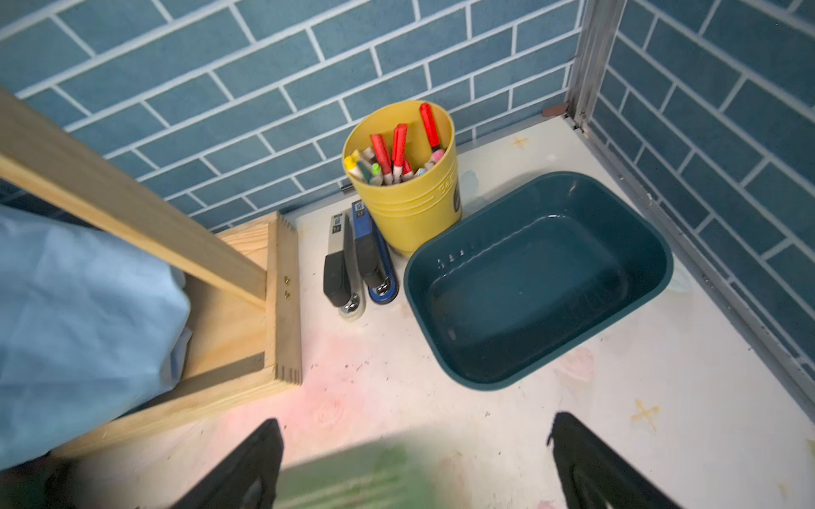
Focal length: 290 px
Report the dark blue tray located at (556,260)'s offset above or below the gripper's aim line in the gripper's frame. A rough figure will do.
0.07 metres down.
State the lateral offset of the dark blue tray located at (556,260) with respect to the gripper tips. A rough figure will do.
0.18 metres right.
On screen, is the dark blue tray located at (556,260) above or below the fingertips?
Above.
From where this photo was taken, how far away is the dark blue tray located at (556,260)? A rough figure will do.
Around 0.36 metres.
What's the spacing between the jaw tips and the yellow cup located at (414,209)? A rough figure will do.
Around 0.22 metres.
